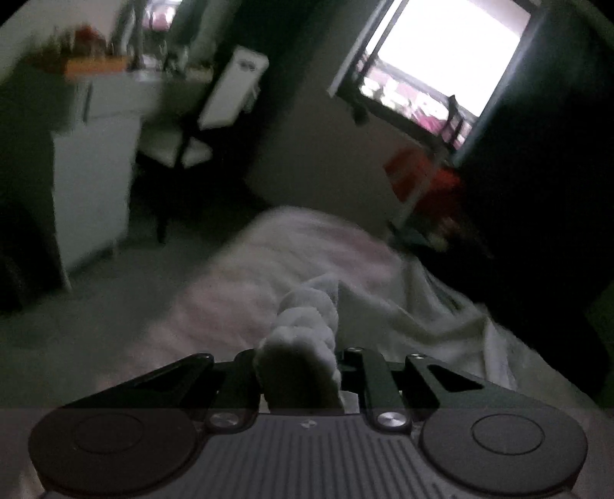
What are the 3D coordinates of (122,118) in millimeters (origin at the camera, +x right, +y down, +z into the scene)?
(-603, -482, 673)

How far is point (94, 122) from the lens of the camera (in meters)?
0.574

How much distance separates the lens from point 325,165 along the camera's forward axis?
64.50 inches

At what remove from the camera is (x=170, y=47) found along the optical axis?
966 millimetres

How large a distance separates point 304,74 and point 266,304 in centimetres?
157.2

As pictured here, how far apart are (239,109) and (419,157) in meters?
0.870

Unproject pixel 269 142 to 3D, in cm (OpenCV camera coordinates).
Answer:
(-25.5, -80.0, 168.0)

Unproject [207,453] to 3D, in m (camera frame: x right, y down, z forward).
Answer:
(-0.021, 0.038, 0.046)

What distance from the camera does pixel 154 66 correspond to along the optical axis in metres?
0.800

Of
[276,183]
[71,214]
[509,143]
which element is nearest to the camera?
[71,214]

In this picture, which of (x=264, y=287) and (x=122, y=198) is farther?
(x=122, y=198)

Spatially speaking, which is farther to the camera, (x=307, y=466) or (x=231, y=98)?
(x=231, y=98)

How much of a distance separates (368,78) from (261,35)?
71.0cm

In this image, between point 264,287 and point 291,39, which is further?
point 291,39

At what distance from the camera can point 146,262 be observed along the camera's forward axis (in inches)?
44.99

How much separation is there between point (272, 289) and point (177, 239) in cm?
113.3

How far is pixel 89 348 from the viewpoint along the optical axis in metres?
0.740

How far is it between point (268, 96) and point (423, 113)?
95.1cm

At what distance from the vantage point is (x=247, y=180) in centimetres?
185.9

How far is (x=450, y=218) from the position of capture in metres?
1.312

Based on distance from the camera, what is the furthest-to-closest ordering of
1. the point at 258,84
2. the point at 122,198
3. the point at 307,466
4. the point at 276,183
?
the point at 276,183
the point at 258,84
the point at 122,198
the point at 307,466

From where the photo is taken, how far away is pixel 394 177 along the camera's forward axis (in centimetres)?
128.1

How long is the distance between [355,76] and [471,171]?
896mm
